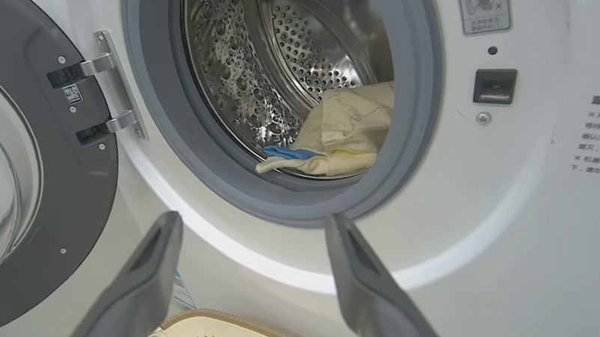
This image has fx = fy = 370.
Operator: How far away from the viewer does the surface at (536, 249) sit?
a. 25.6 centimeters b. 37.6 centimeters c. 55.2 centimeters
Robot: a
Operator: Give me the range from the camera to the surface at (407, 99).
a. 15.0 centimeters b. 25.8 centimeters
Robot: b
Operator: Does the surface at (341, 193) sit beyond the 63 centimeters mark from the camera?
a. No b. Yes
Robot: a
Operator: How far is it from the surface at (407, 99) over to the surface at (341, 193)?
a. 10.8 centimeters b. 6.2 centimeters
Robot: a
